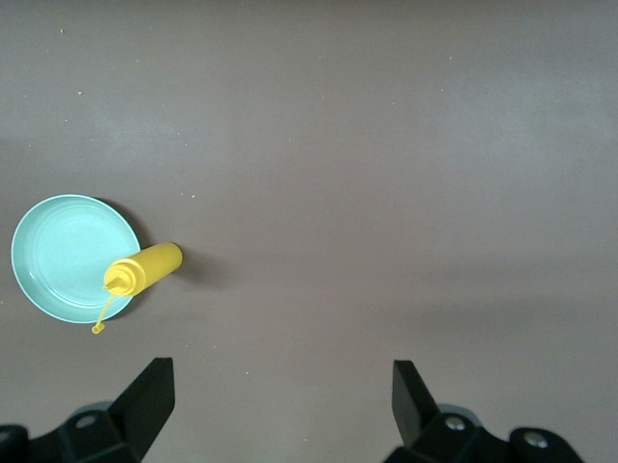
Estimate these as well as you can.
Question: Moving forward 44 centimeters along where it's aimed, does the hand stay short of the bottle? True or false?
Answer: False.

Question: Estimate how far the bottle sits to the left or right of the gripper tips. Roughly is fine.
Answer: Left 20 centimeters.

